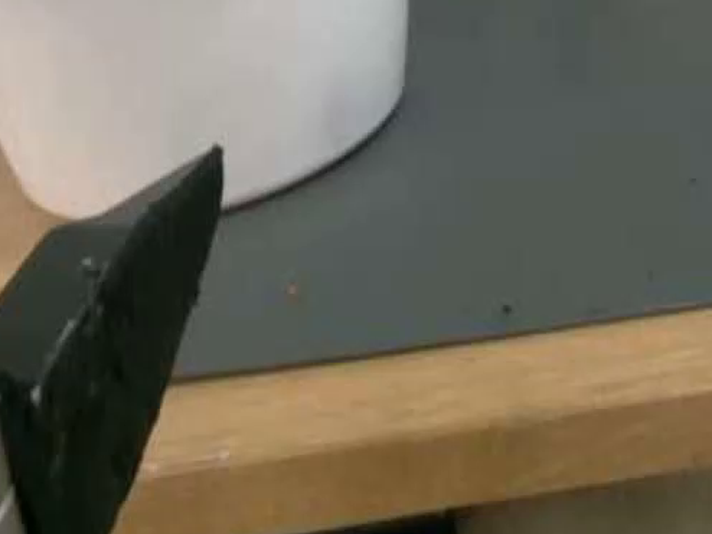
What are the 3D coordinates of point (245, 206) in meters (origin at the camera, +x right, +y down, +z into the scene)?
(-0.044, -0.019, 0.293)

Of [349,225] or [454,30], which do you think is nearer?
[349,225]

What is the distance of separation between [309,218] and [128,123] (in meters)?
0.07

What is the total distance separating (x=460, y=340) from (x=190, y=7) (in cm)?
12.7

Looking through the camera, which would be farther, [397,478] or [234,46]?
[234,46]

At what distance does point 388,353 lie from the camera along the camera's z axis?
219 mm

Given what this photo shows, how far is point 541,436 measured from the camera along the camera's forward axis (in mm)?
196

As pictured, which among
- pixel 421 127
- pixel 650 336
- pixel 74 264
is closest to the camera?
pixel 74 264

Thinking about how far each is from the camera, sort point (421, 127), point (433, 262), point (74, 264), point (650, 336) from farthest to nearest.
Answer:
1. point (421, 127)
2. point (433, 262)
3. point (650, 336)
4. point (74, 264)

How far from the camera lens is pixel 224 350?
231 mm

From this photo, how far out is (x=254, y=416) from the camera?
0.21 metres

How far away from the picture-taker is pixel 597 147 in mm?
280

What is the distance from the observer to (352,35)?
0.28 meters

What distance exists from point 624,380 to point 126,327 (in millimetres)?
145

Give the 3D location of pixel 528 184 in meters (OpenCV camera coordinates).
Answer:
(0.068, -0.024, 0.269)

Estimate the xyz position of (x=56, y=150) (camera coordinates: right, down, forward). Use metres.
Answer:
(-0.114, -0.034, 0.283)

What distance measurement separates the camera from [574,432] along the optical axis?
19.5 cm

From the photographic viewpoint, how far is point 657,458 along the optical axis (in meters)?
0.20

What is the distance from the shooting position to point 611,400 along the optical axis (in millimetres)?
191

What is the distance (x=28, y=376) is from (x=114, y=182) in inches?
8.24

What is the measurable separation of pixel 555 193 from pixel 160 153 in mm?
150

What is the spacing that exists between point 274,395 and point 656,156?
165 millimetres

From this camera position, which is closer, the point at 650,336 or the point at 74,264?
the point at 74,264
